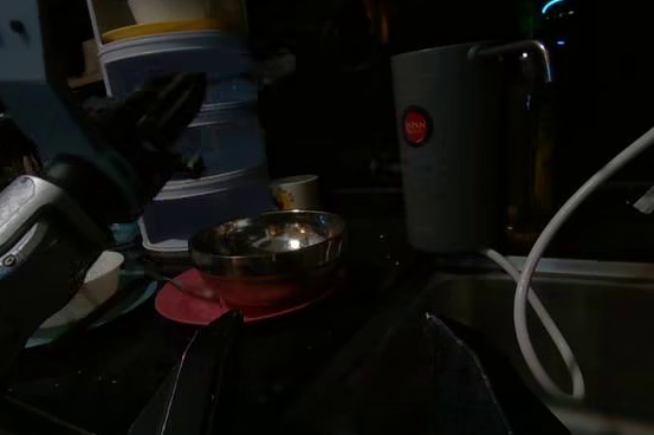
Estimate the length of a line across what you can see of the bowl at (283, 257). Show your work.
Real span ~ 14.7 cm
Opposite edges: (195, 266), (343, 251)
Span in pixels = sqrt((343 - 195)**2 + (266 - 251)**2) = 149 px
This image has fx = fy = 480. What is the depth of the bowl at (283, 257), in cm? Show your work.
Depth = focal length * real span / span in pixels = 480 * 14.7 / 149 = 47.4 cm
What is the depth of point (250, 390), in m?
0.369
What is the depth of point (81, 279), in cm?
27.0
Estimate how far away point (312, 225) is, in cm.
54.5
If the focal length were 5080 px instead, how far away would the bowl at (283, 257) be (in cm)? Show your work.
Depth = focal length * real span / span in pixels = 5080 * 14.7 / 149 = 501.2 cm
